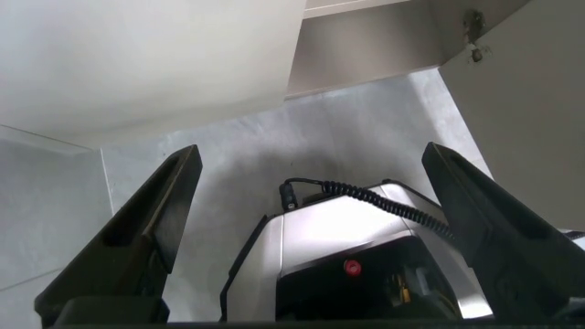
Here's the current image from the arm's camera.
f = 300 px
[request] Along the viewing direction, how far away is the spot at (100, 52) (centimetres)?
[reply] Depth: 29.1 cm.
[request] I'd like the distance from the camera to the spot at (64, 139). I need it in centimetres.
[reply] It's roughly 49.3 cm from the lens.
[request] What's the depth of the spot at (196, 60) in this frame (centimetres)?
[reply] That's 35.4 cm.
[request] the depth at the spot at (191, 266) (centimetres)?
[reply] I'd say 69.9 cm.
